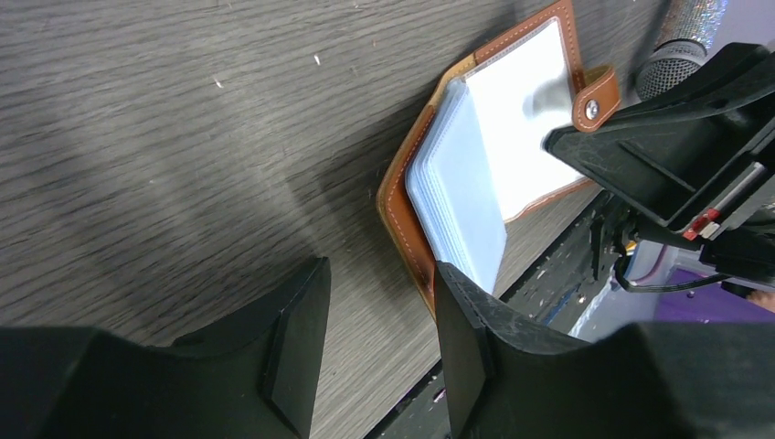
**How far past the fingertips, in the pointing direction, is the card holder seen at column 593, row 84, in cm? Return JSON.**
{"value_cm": 9.3}

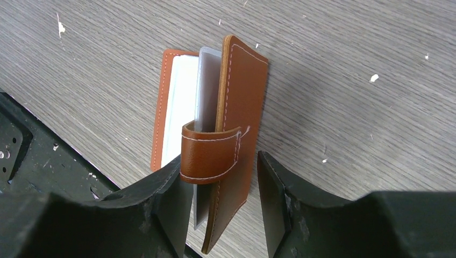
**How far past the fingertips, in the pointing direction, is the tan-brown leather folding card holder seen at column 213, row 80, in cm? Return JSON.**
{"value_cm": 0.9}

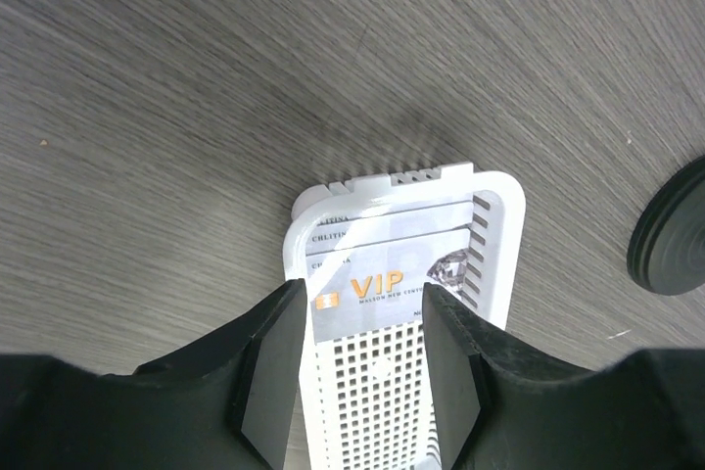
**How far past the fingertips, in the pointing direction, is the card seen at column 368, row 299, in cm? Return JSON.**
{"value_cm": 3.5}

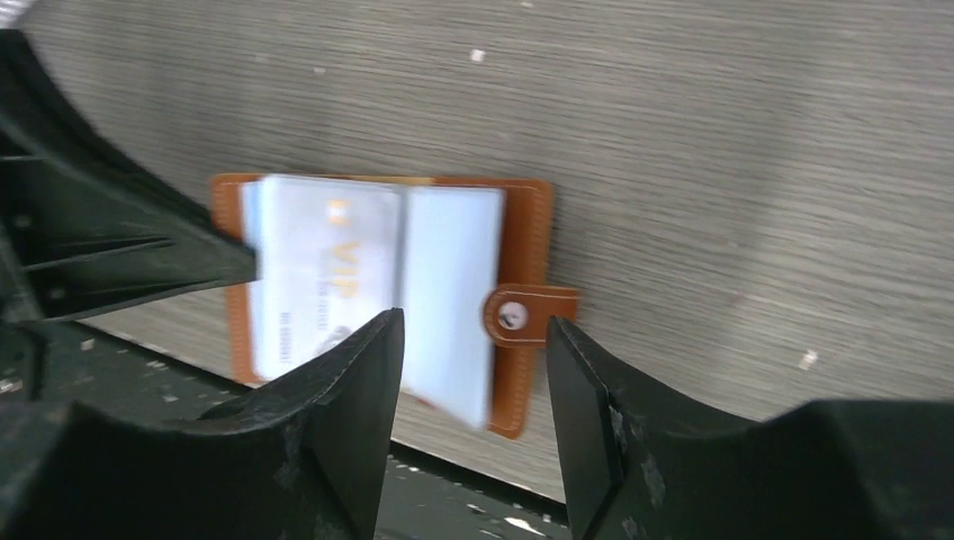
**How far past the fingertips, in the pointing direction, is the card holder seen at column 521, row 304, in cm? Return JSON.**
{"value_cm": 2.1}

